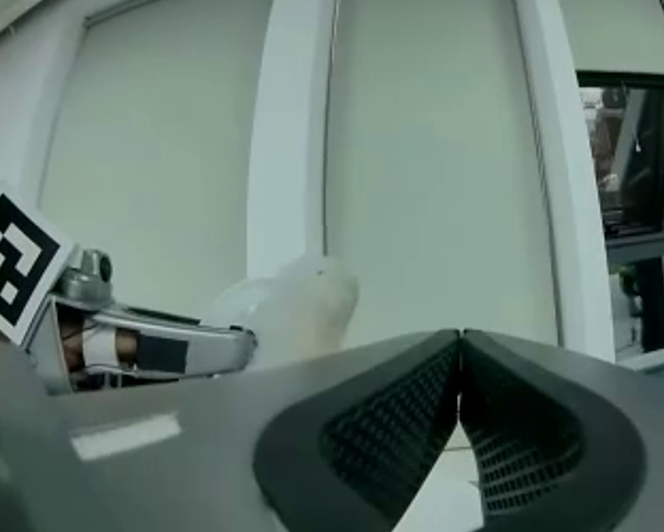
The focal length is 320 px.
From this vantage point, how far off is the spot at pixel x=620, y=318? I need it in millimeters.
1152
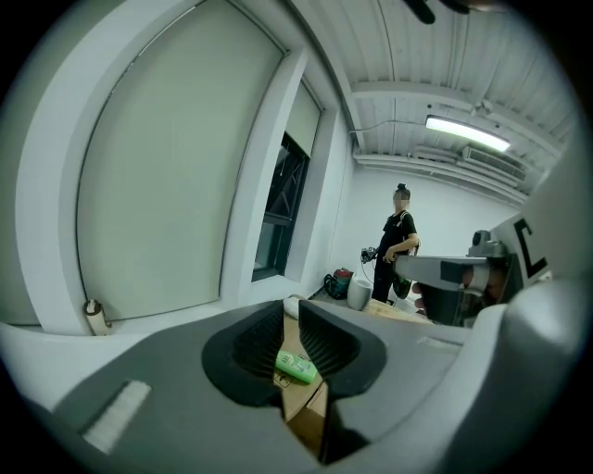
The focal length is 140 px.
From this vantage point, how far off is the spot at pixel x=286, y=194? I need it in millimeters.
1621
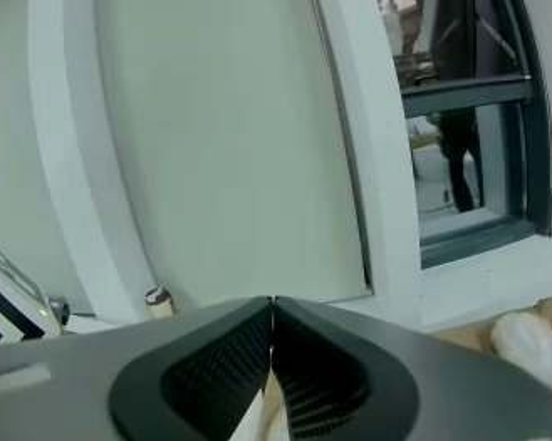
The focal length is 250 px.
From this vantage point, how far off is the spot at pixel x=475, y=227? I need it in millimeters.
1021
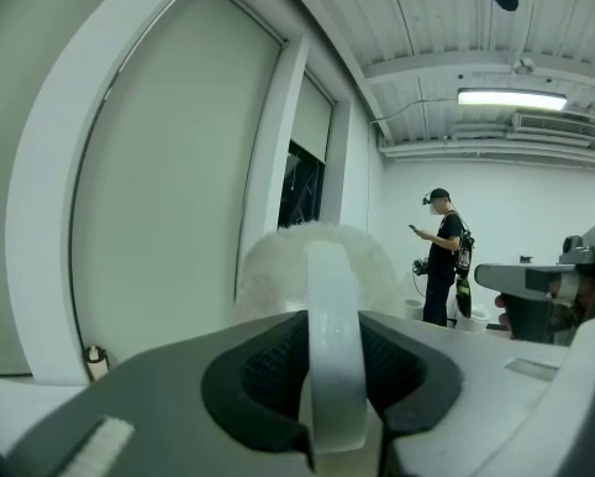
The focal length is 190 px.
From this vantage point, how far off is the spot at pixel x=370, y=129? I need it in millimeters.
2146
